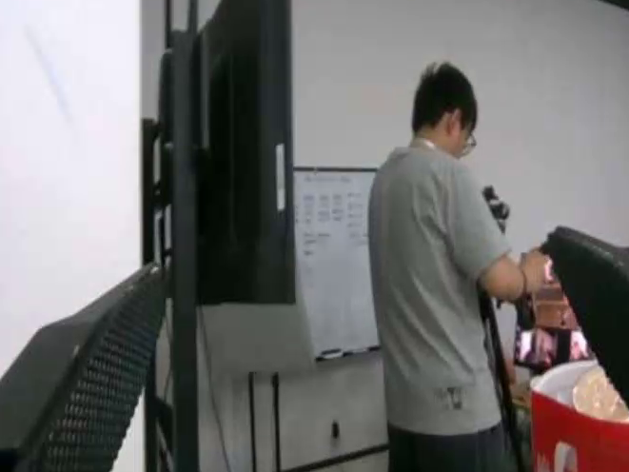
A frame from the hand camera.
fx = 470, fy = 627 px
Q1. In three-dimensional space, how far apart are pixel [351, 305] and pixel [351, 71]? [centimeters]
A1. That's roughly 117.5 centimeters.

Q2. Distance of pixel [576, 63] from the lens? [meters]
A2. 4.139 meters from the camera.

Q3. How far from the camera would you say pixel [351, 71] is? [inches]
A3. 121.5 inches from the camera.

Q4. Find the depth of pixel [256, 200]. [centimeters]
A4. It's about 76.0 centimeters away.

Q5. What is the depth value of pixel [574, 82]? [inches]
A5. Close to 161.8 inches.

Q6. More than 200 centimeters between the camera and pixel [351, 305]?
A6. Yes

